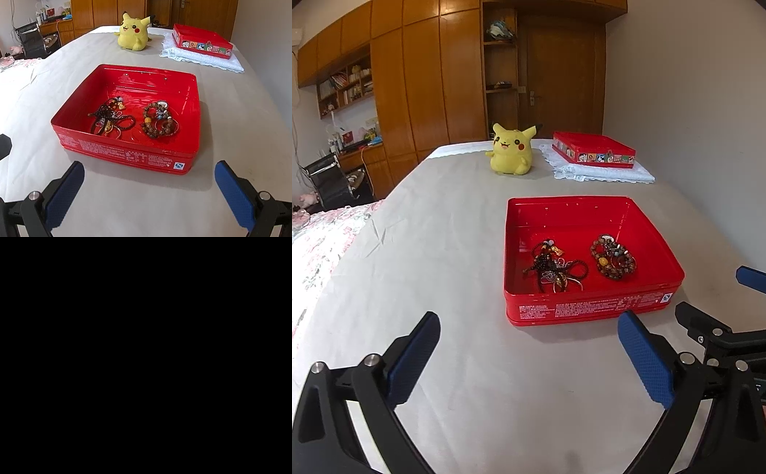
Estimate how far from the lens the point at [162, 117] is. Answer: 12 inches
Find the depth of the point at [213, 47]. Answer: 22 inches
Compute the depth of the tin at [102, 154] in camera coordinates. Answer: 10 inches
